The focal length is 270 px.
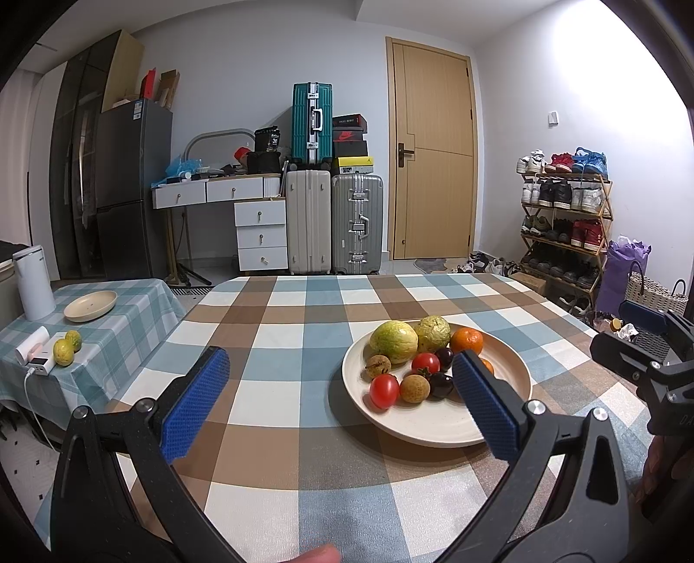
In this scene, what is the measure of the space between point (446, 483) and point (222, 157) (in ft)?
8.726

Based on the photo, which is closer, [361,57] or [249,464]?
[249,464]

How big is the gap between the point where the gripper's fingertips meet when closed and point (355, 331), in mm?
301

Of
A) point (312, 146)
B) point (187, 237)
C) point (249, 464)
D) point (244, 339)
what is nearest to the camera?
point (249, 464)

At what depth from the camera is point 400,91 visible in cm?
223.6

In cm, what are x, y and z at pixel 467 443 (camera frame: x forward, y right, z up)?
(17.2, 10.8, -14.7)

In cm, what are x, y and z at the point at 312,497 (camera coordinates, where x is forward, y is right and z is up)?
(15.6, -2.2, -18.3)

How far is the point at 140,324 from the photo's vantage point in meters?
0.704

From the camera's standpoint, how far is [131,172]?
1698 mm

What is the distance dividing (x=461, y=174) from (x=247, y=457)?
3015 mm

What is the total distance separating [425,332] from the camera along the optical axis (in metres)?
0.331

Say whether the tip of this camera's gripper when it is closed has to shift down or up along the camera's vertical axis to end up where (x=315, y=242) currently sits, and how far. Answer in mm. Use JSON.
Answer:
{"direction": "up", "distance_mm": 250}

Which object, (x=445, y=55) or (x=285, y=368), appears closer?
(x=285, y=368)

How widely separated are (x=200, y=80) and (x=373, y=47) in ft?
5.894

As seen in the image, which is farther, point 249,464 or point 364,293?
point 364,293

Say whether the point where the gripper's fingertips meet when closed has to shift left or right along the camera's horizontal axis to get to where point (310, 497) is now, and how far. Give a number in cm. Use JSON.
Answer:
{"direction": "left", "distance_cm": 2.4}

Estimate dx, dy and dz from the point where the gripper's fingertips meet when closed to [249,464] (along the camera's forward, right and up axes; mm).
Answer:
(51, -81, -139)

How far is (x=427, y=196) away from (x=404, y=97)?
1.094 metres

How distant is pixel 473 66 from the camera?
214.8 centimetres

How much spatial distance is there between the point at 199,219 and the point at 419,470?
2647 mm

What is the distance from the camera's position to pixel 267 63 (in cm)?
195.5

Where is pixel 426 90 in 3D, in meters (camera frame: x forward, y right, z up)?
(2.245, 0.915, 1.920)

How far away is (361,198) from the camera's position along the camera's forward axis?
1967 millimetres

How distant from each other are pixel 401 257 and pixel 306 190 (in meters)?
1.365

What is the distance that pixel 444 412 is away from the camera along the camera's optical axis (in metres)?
0.236

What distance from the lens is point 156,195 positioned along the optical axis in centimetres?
177.3

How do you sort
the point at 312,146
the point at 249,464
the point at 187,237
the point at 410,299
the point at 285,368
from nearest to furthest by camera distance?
the point at 249,464, the point at 285,368, the point at 410,299, the point at 312,146, the point at 187,237
